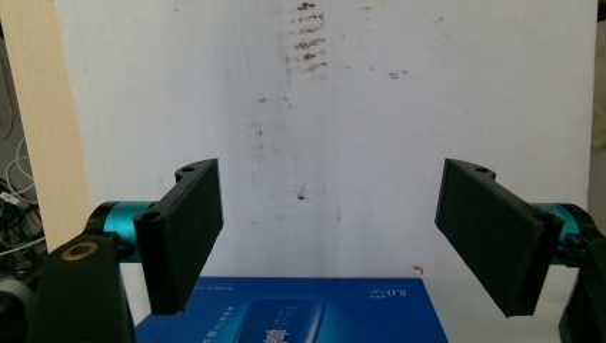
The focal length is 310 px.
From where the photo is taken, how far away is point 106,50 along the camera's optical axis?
323 mm

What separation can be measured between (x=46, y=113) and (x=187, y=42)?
0.21 metres

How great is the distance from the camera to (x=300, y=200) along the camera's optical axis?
1.029ft

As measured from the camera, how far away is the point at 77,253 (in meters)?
0.06

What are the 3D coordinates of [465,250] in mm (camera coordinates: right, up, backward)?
(48, -24, -92)

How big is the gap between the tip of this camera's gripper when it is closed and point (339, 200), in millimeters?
197

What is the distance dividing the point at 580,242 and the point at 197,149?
1.012 ft

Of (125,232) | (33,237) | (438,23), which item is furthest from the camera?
(33,237)

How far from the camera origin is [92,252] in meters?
0.06

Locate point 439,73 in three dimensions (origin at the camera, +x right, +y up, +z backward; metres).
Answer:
(0.122, 0.088, -0.278)

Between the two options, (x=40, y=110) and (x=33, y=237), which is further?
(x=33, y=237)

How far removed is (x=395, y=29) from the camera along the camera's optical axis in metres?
0.28

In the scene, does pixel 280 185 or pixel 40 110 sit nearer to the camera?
pixel 280 185

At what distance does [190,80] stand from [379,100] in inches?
7.41

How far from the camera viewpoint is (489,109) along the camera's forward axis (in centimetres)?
27.5

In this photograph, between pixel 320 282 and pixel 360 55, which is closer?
pixel 360 55

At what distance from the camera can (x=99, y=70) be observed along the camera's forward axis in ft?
1.07

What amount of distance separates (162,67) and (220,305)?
0.791ft

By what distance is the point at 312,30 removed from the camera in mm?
289

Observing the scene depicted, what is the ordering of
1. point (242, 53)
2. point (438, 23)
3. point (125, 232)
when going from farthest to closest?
1. point (242, 53)
2. point (438, 23)
3. point (125, 232)

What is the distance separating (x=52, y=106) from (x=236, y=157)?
239mm

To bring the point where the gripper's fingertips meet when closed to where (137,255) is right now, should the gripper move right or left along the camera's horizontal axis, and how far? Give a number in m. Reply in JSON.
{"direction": "left", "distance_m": 0.049}

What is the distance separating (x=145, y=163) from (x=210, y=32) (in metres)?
0.15

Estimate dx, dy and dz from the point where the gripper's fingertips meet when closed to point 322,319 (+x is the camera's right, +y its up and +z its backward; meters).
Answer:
(0.006, -0.113, -0.139)

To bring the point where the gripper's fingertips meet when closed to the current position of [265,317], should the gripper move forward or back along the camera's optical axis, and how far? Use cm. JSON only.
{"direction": "forward", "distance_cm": 14.5}

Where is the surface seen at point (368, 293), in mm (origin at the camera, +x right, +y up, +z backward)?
(60, -113, -287)

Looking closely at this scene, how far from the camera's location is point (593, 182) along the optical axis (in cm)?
27.6
